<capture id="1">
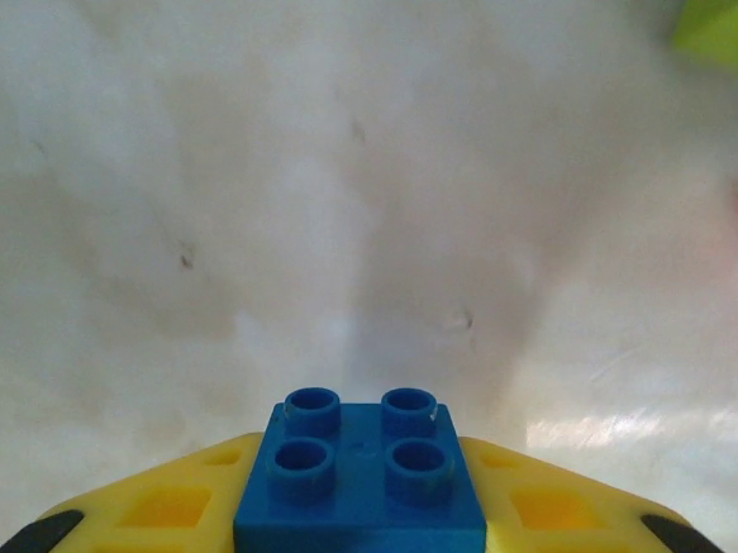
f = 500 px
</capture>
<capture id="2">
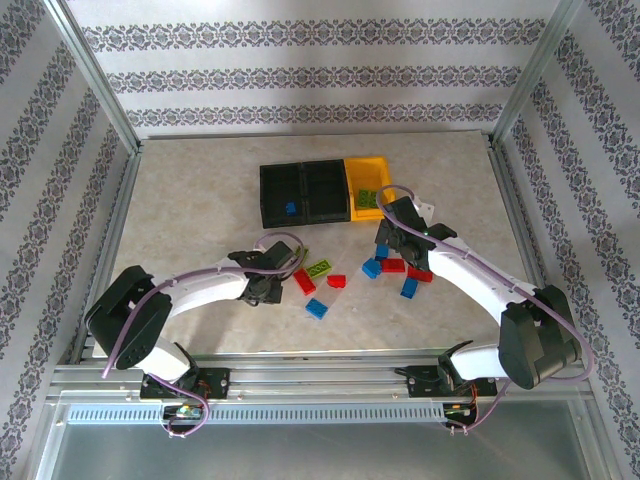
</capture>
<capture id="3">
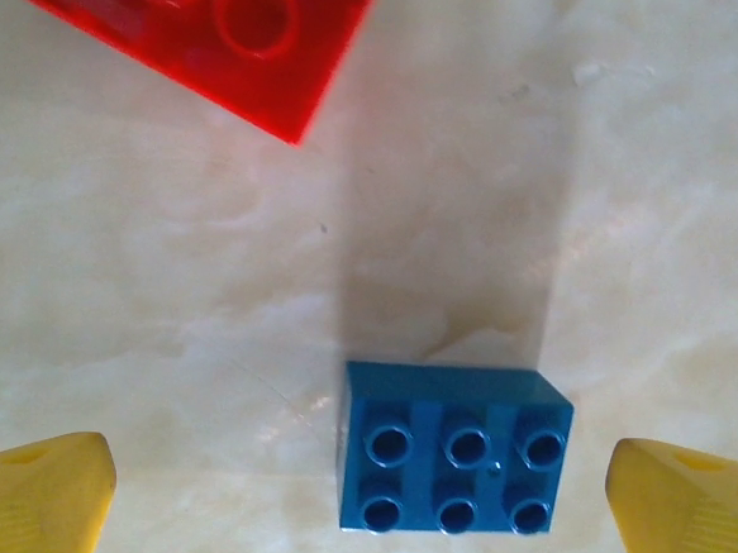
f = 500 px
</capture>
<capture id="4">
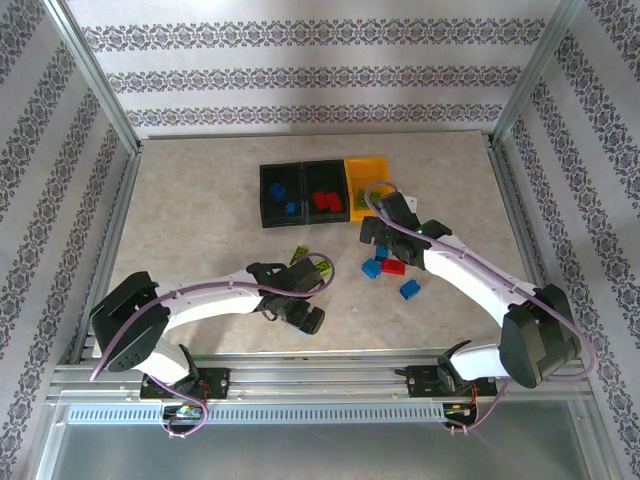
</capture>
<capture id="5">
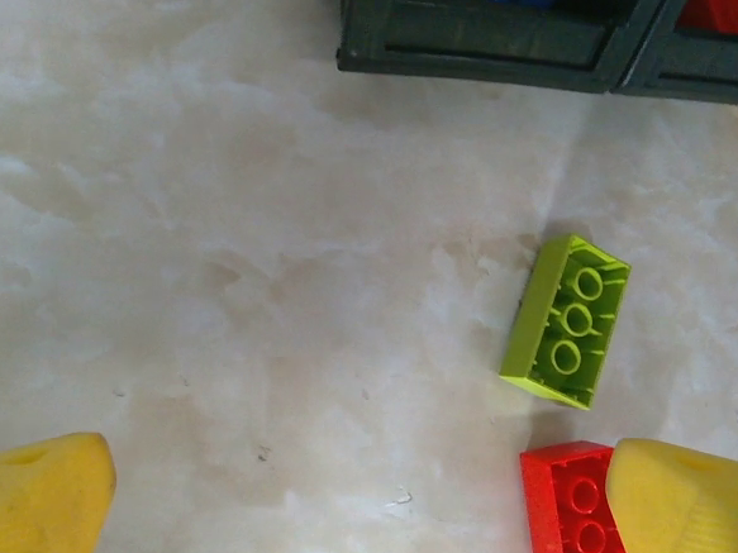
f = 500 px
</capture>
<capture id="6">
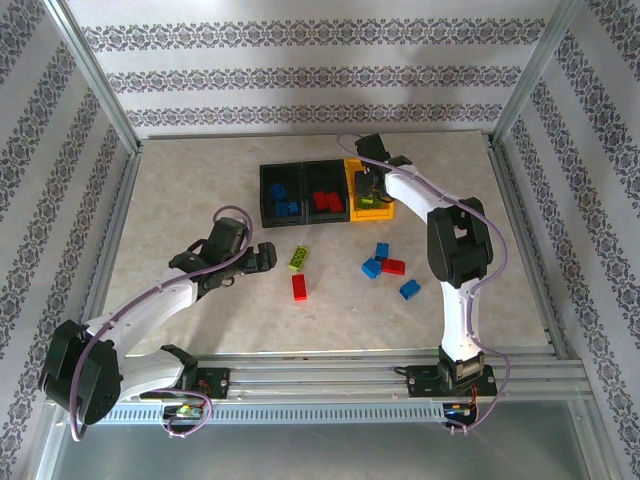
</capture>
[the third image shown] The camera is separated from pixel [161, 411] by 11.6 centimeters.
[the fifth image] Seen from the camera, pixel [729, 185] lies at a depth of 26.7 centimeters.
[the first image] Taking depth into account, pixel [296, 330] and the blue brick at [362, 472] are 3.9 centimeters apart.
